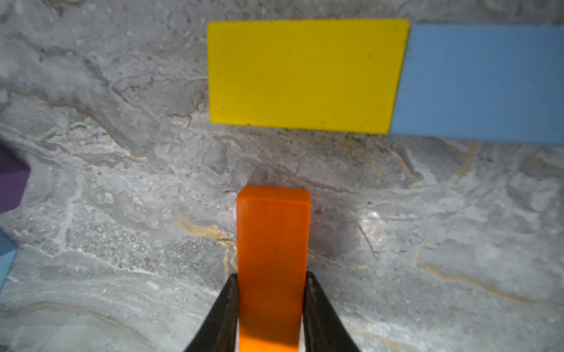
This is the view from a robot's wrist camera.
[INFO] est. distance the matt yellow block at x=305, y=73 to point x=199, y=276 (cm): 10.3
[INFO] deeper object, the faintly glossy marble-patterned tabletop at x=106, y=213 vs point x=295, y=286: faintly glossy marble-patterned tabletop at x=106, y=213
[INFO] dist point x=61, y=321 to the faintly glossy marble-patterned tabletop at x=106, y=213 (cm): 9.7
[INFO] relative depth point x=439, y=297 wrt the matt yellow block at x=305, y=73 (cm): 2.7
[INFO] point x=279, y=295 camera distance (cm): 8.2
